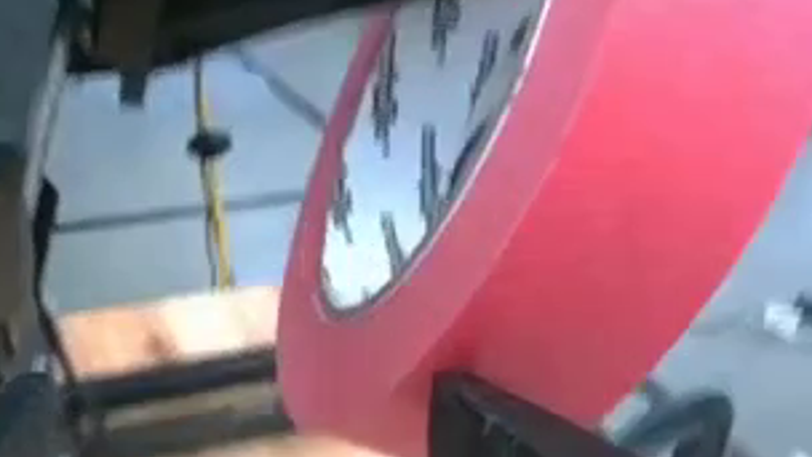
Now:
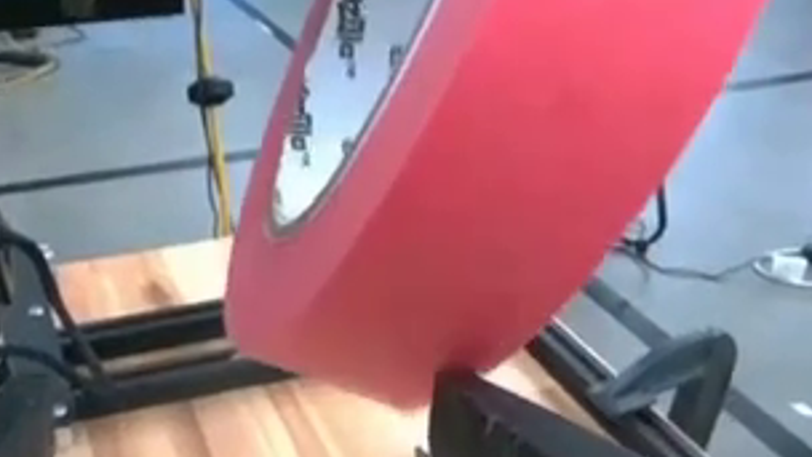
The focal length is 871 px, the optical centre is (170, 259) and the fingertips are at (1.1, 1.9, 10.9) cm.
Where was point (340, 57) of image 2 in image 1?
[375, 138]
